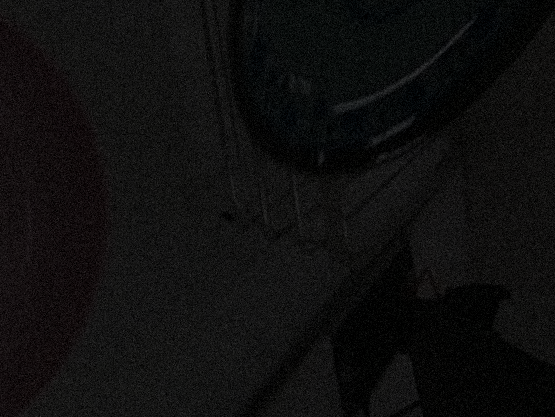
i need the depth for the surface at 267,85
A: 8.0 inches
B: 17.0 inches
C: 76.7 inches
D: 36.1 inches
A
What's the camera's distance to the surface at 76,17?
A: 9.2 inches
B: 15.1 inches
B
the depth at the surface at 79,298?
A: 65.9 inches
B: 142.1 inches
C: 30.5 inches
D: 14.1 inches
D
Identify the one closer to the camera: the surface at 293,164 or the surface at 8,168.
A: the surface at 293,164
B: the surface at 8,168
A
